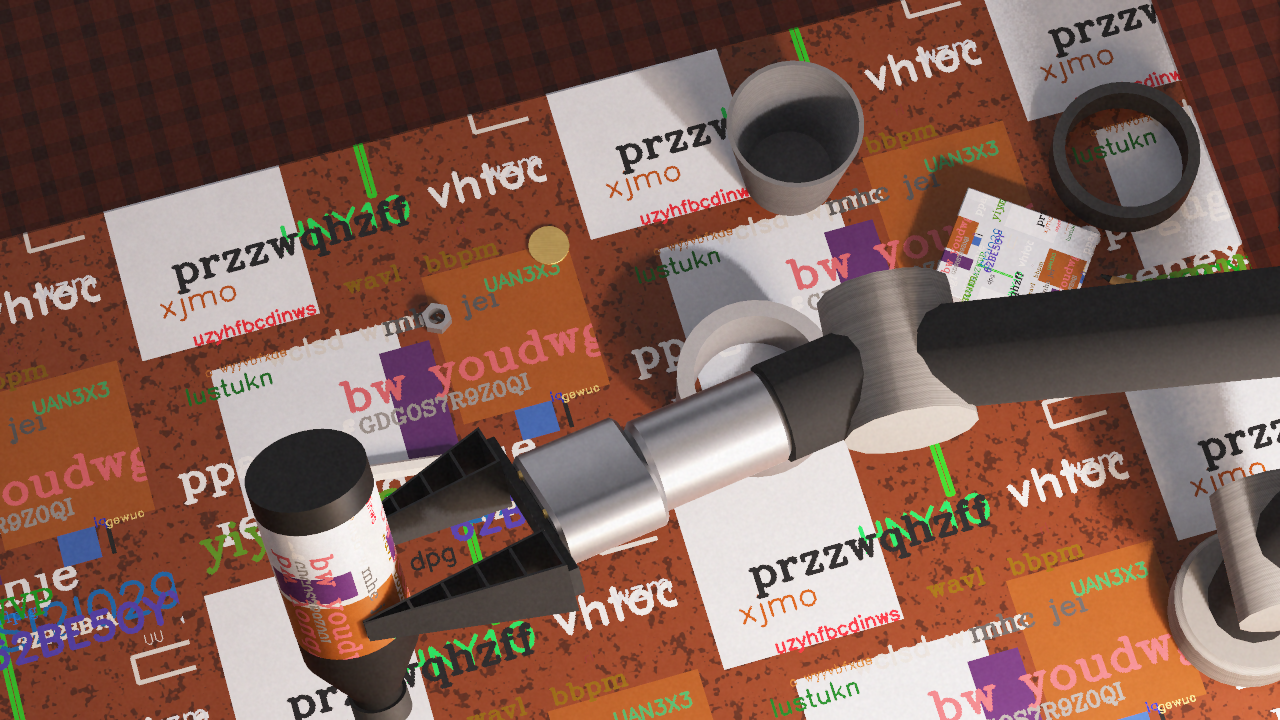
The depth of the coin located at [548, 245] is 216 cm.
The range from the camera to the box located at [1012, 250] is 213 cm.
The cup located at [794, 134] lies at roughly 218 cm from the camera.
Relative to the camera, the nut located at [433, 310] sits at a depth of 214 cm.
Depth-wise, of point [1006, 713] and point [825, 10], the nearer is point [1006, 713].
In this image, the depth of point [169, 543] is roughly 209 cm.
